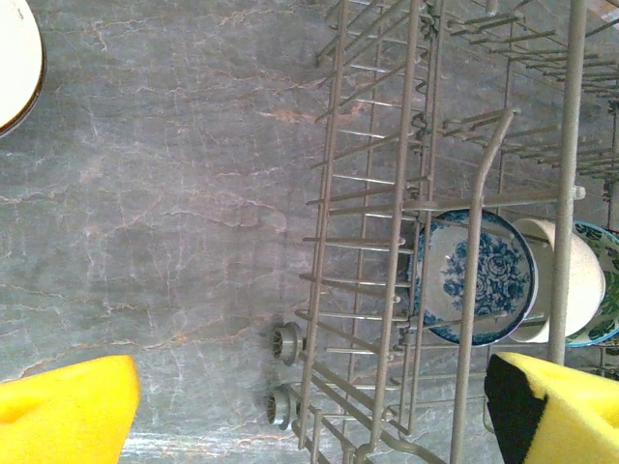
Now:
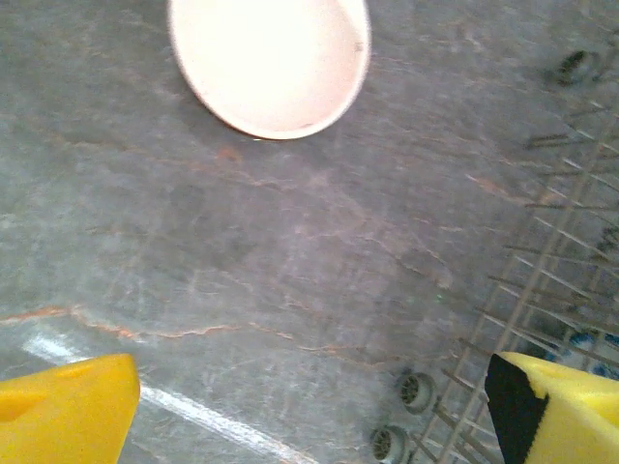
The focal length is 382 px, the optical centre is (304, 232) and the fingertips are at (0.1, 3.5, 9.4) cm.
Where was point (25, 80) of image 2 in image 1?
out of view
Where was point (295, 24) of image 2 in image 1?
out of view
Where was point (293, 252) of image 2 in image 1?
[92, 256]
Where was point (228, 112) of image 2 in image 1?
out of view
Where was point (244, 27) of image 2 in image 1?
out of view
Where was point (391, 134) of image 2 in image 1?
[155, 100]
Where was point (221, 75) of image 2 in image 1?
out of view
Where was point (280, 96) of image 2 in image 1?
out of view
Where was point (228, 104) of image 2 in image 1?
out of view
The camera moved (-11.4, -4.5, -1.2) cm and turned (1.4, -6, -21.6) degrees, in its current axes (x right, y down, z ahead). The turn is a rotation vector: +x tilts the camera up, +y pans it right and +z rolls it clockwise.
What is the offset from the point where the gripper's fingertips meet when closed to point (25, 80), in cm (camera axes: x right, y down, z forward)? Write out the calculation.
Match in image 1: out of view, so can't triangulate
Depth ≈ 24.1 cm
Right of the camera ≈ -17.9 cm
Down from the camera ≈ -9.7 cm
From the fingertips = (right, down, depth) - fingertips = (-17.9, -9.7, 24.1) - (0.1, 3.5, 9.4) = (-18.0, -13.2, 14.7) cm
Would closing now pinch that exact spot? no
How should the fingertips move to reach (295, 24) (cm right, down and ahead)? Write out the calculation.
Match in image 1: out of view, so can't triangulate
Depth ≈ 24.3 cm
Right of the camera ≈ -0.6 cm
Down from the camera ≈ -13.4 cm
From the fingertips = (right, down, depth) - fingertips = (-0.6, -13.4, 24.3) - (0.1, 3.5, 9.4) = (-0.7, -16.9, 14.9) cm
Would closing now pinch that exact spot? no
